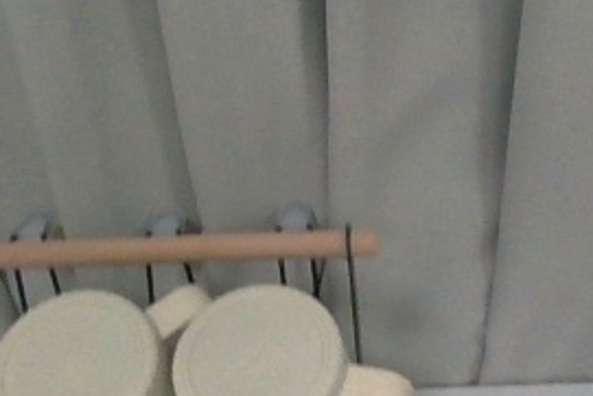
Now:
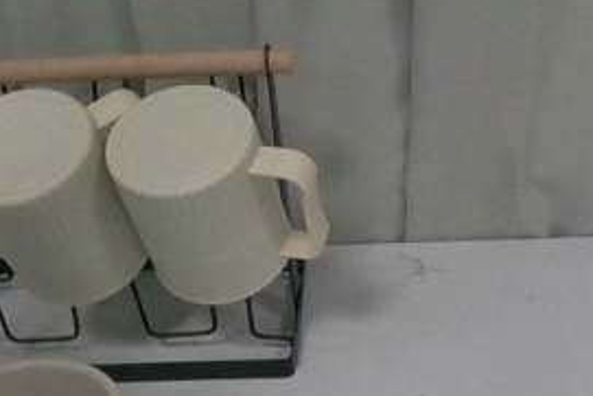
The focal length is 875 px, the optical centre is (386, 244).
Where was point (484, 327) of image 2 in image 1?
out of view
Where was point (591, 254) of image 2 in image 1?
out of view
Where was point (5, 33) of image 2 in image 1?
[45, 189]
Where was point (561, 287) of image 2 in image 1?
out of view
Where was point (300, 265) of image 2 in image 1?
out of view
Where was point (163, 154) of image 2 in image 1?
[238, 379]
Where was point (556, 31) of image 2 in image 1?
out of view
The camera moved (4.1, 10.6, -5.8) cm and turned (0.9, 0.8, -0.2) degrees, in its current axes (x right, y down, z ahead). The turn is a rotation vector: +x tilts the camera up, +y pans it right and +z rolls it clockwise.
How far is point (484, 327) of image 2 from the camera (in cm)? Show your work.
In image 1: out of view, so can't triangulate
Estimated depth ≈ 55.2 cm
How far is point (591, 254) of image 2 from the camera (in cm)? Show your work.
In image 1: out of view, so can't triangulate
Estimated depth ≈ 62.3 cm
